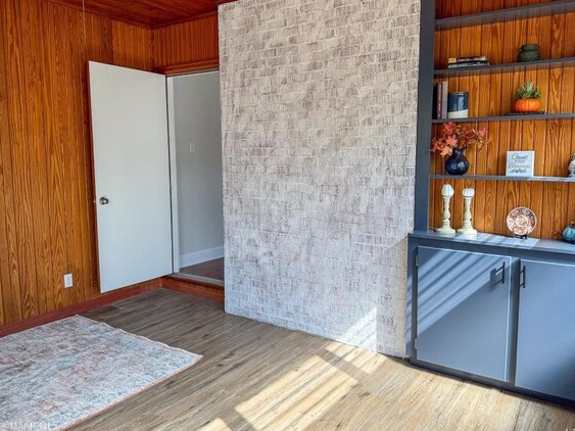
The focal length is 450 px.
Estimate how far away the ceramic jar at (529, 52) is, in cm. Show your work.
Edges: (517, 53), (541, 53)
True size ≈ 13.2 cm
Size in the image = 541 - 517 = 24 px
Distance = focal length · true size / size in the image = 450 · 13.2 / 24 = 247.5 cm
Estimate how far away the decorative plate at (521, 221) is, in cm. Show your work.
Edges: (505, 221), (537, 221)
True size ≈ 18.6 cm
Size in the image = 537 - 505 = 32 px
Distance = focal length · true size / size in the image = 450 · 18.6 / 32 = 261.6 cm
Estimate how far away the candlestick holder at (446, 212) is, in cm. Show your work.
Edges: (446, 183), (446, 234)
True size ≈ 32.5 cm
Size in the image = 234 - 183 = 51 px
Distance = focal length · true size / size in the image = 450 · 32.5 / 51 = 286.8 cm
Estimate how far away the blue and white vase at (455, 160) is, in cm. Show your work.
Edges: (456, 147), (456, 175)
True size ≈ 17.5 cm
Size in the image = 175 - 147 = 28 px
Distance = focal length · true size / size in the image = 450 · 17.5 / 28 = 281.2 cm
